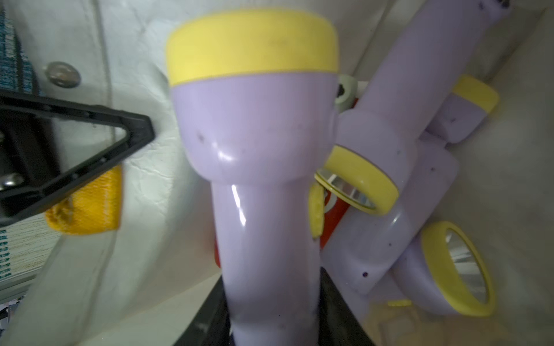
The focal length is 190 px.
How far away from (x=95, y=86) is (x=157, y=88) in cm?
3.2

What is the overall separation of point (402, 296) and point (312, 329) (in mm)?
90

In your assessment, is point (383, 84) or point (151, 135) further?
point (151, 135)

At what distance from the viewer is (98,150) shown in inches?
4.74

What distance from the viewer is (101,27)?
0.10 m

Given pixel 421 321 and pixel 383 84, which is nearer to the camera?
pixel 383 84

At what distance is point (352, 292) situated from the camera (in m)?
0.11

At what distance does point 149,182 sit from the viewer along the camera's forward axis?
127 millimetres

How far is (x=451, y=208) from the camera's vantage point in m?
0.13

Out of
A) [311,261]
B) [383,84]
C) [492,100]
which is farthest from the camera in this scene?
[492,100]

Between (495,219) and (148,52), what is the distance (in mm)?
222

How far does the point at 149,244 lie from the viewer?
0.403 feet

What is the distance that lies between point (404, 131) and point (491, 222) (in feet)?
0.29

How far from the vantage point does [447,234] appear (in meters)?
0.11

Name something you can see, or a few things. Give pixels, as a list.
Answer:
- lilac flashlight (263,180)

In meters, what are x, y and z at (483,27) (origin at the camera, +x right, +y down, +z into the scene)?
(0.101, -0.065, 0.093)

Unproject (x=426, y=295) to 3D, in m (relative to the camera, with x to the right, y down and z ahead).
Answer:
(0.087, 0.065, 0.110)

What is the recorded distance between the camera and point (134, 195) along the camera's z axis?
0.414ft
